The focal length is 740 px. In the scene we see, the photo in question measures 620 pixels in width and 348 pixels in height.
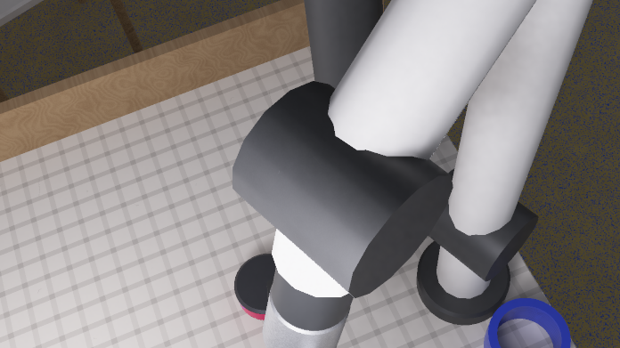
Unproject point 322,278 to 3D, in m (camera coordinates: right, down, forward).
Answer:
(0.007, 0.065, 0.460)

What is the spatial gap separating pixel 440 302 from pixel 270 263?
0.744 ft

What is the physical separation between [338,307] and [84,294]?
2.029 ft

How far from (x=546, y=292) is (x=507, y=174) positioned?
3.906 ft

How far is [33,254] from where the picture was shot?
1.059 meters

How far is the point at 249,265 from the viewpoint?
0.982 metres

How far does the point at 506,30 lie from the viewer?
40.4 cm

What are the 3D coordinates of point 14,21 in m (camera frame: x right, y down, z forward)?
(-0.930, -0.480, 2.349)

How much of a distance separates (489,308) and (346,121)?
58.6 cm

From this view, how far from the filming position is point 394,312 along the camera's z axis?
0.968m

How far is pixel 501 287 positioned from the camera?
0.936 metres

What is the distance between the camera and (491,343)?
88.9cm

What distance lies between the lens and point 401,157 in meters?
0.410

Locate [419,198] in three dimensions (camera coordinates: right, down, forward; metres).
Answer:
(0.060, 0.013, 0.405)

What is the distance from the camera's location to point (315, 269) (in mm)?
456

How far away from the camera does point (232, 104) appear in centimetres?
115.8
